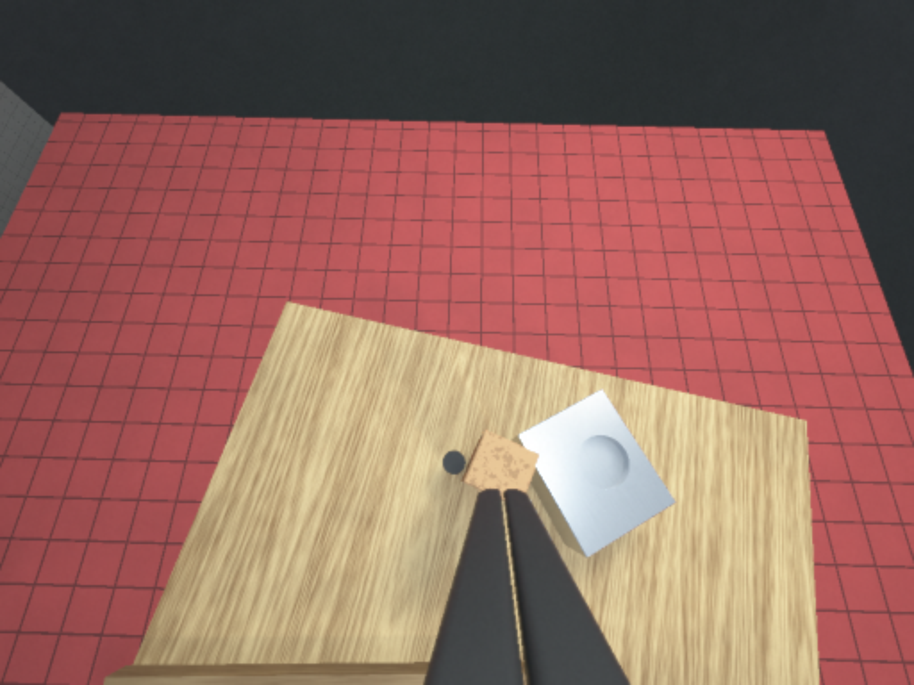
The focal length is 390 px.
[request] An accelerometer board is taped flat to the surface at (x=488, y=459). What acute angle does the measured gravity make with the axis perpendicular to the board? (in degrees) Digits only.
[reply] 0
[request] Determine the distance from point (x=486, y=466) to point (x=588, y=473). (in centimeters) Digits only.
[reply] 8.7
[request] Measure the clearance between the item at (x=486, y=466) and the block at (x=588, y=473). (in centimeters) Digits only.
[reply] 0.4
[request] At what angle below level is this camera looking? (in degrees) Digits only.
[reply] 71
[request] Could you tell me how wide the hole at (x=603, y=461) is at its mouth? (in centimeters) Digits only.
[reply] 3.0
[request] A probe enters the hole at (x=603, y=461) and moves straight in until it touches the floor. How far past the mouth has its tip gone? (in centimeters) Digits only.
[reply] 0.8
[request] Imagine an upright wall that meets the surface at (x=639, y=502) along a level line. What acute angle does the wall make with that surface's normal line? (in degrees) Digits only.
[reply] 0
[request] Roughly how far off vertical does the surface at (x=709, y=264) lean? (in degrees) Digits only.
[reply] 90
